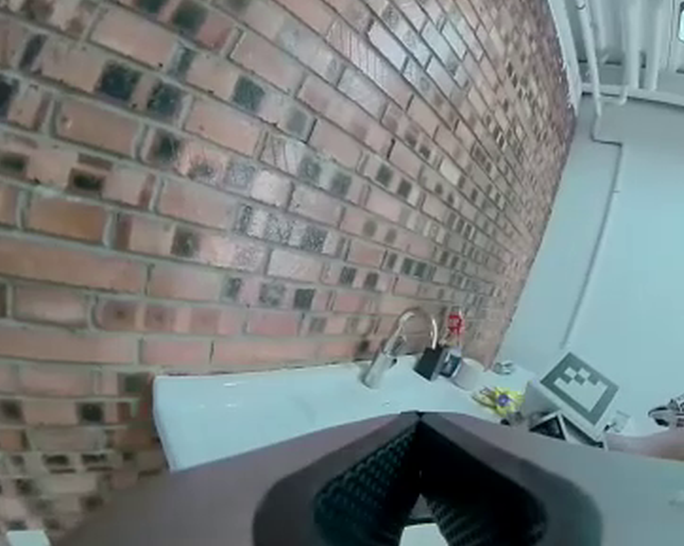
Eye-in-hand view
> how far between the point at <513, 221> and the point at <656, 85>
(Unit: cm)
155.3 cm
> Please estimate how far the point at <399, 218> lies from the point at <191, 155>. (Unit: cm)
47.3 cm
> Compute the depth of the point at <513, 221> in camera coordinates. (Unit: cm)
116.1 cm
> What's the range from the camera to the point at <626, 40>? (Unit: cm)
77.2 cm
